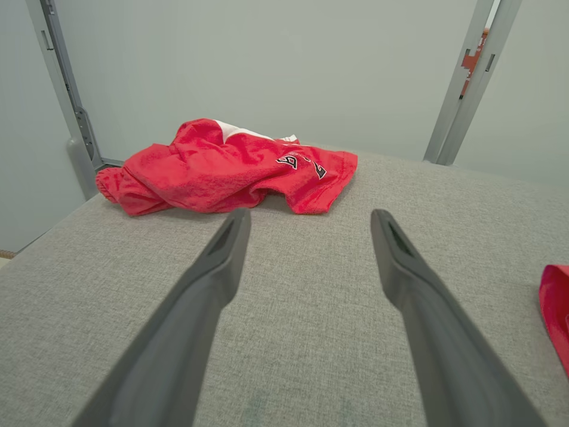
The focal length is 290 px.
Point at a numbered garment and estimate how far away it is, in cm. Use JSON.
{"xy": [212, 174], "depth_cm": 26.1}
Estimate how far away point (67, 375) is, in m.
0.164
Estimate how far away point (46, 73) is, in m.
0.546
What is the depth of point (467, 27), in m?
0.575
